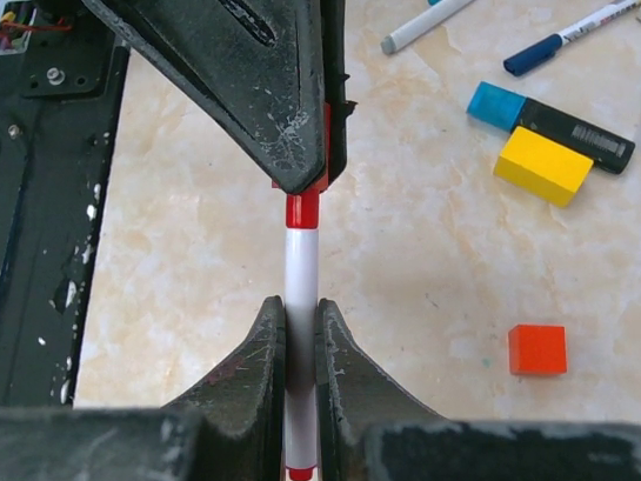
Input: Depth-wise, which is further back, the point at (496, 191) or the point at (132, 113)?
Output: point at (132, 113)
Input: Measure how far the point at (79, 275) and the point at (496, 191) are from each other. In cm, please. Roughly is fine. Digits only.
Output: 29
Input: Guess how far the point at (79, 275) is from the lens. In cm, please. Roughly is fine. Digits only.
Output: 35
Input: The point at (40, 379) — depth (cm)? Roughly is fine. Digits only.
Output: 33
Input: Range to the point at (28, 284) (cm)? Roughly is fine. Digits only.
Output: 35
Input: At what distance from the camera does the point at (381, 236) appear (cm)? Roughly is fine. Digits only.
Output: 33
